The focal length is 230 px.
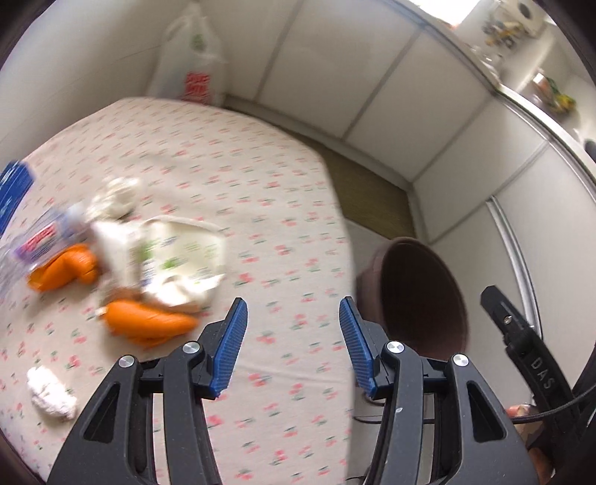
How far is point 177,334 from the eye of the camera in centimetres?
17.1

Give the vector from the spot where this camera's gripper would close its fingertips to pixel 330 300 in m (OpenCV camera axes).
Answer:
(0.045, 0.030, 0.143)

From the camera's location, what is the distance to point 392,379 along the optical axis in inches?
2.45

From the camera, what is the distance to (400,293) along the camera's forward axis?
0.448 metres

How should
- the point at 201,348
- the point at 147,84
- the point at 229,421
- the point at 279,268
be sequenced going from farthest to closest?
1. the point at 147,84
2. the point at 279,268
3. the point at 229,421
4. the point at 201,348

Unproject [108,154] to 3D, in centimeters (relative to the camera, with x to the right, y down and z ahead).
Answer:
(-28.3, -14.1, 24.3)

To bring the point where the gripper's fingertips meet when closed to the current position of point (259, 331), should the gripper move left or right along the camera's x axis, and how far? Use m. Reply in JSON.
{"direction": "left", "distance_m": 0.034}

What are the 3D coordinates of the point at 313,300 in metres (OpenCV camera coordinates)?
(0.023, 0.062, 0.264)

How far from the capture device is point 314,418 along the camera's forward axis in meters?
0.190

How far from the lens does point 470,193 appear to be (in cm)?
60.7

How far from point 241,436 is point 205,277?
160mm

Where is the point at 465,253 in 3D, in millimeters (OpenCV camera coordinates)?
(537, 22, 573)

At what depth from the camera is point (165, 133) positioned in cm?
30.7

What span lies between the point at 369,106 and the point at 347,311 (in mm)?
902

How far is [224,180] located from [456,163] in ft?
2.898

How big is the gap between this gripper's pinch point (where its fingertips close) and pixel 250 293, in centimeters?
11.8

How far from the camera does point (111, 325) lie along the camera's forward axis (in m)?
0.143

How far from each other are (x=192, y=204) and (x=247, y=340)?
0.174 m

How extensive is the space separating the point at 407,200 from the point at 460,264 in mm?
525

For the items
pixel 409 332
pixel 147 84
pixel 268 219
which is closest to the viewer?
pixel 268 219

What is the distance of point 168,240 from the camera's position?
0.190 metres

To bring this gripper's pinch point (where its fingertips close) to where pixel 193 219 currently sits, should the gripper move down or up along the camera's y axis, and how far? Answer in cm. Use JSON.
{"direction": "up", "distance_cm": 6.8}

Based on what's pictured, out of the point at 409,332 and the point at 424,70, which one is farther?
the point at 424,70

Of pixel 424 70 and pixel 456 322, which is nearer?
pixel 456 322

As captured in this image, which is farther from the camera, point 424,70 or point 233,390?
point 424,70

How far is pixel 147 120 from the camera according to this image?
1.010ft

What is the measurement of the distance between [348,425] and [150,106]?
610 mm
